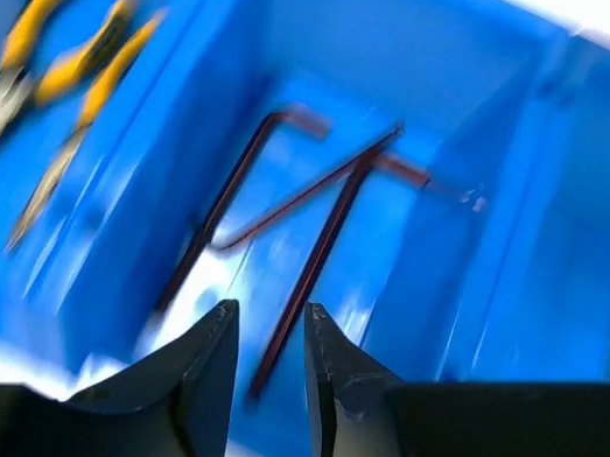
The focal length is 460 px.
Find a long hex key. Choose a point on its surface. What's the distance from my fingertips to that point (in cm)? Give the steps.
Where the fingertips would meet: pixel (269, 312), depth ≈ 14.9 cm
Long hex key: pixel (360, 163), depth ≈ 29.6 cm
Ahead = object depth - fingertip depth = 29.6 - 14.9 = 14.7 cm
Right of the fingertips ≈ 5.4 cm
Down from the fingertips ≈ -7.9 cm
Straight-line distance = √(ahead² + right² + down²) = √(14.7² + 5.4² + (-7.9)²) = 17.5 cm
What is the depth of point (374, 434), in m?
0.04
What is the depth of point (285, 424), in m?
0.26
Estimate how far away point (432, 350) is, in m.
0.18
